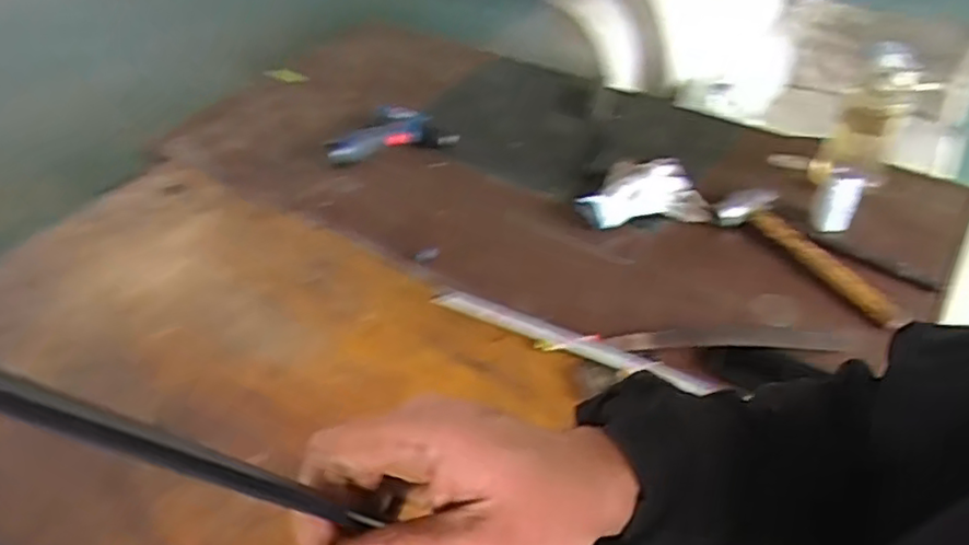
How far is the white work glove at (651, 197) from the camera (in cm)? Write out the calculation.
Opposite edges: (573, 205), (702, 196)
Real span ≈ 21.4 cm
Span in pixels = sqrt((702 - 573)^2 + (205 - 196)^2) = 129 px
Focal length ≈ 710 px
Distance = focal length * real span / span in pixels = 710 * 21.4 / 129 = 117.8 cm
